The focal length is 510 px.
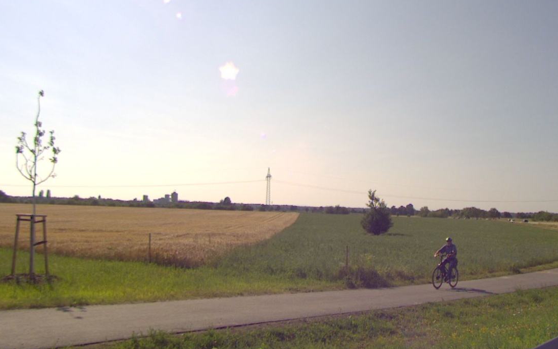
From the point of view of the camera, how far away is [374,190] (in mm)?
75132

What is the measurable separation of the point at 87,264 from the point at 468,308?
43.1 feet

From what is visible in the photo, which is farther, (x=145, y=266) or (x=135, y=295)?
(x=145, y=266)

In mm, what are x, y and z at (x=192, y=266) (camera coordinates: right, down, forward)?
(-3193, 3319, 18976)

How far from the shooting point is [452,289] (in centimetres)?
1608

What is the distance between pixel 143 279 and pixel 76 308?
18.2ft

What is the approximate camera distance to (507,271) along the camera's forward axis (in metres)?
24.2

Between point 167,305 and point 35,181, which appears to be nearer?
point 167,305

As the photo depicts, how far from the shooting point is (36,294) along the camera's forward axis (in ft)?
36.7

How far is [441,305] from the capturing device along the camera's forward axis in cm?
1154

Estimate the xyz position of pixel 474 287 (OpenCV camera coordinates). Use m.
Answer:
(6.77, 3.75, 16.82)

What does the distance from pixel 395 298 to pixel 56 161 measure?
33.2 ft

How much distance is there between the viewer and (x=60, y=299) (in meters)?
10.6

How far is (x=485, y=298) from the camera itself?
13.5 metres

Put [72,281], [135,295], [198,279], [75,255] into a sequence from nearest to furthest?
[135,295], [72,281], [198,279], [75,255]

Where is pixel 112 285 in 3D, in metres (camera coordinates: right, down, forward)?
(-4.25, 2.78, 13.24)

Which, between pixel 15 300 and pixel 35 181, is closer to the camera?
pixel 15 300

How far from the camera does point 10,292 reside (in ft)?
36.9

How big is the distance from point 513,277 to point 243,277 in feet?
42.0

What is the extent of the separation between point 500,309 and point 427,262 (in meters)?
11.3

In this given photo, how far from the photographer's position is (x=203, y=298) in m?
11.8

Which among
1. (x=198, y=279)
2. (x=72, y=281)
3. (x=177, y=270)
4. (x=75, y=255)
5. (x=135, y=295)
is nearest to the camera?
(x=135, y=295)

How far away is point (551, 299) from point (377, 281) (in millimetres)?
5315
